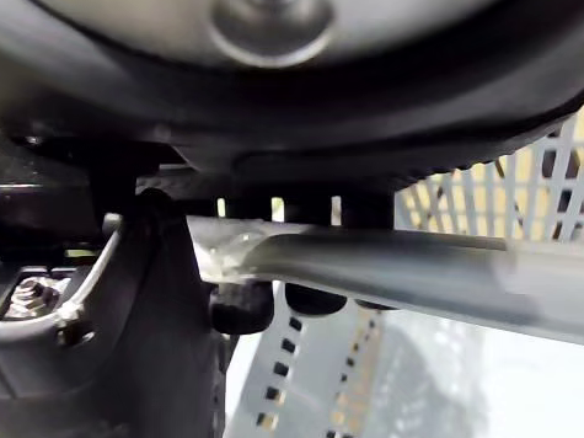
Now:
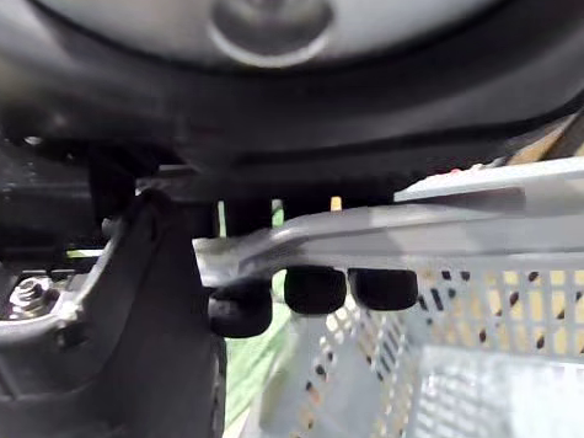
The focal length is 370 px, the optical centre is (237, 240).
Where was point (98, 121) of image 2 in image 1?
on the gripper
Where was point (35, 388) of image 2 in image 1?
on the gripper
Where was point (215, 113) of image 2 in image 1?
on the gripper
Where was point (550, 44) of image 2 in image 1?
on the gripper
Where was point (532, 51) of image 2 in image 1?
on the gripper
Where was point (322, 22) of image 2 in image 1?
on the gripper
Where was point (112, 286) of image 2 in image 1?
on the gripper
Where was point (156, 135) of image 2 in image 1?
on the gripper
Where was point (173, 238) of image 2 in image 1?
on the gripper
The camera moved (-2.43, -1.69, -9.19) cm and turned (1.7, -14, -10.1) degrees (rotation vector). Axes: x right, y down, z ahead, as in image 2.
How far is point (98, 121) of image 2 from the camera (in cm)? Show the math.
Match in image 1: it moves with the camera, so can't triangulate
Estimated depth ≈ 5.5 cm
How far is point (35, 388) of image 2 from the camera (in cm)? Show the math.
Match in image 1: it moves with the camera, so can't triangulate
Estimated depth ≈ 5.4 cm
